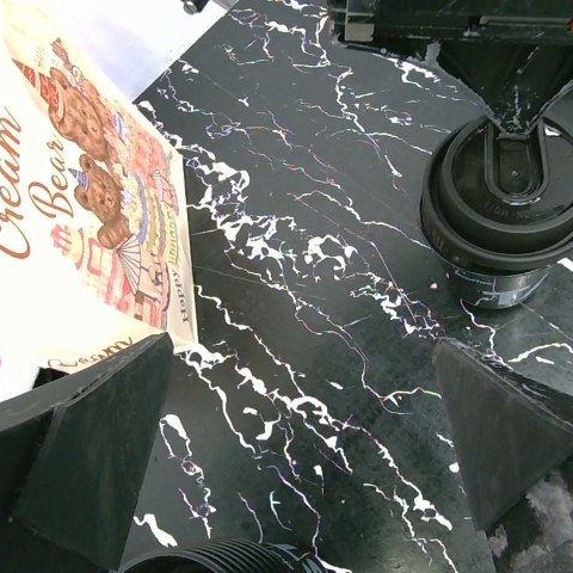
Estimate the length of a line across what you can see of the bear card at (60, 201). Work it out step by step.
Real size: about 24.3 cm
Opposite edges: (60, 34), (60, 368)
Size in pixels = 368 - 34 = 334 px
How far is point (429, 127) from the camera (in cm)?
39.8
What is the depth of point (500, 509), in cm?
10.0
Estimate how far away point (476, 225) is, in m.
0.225
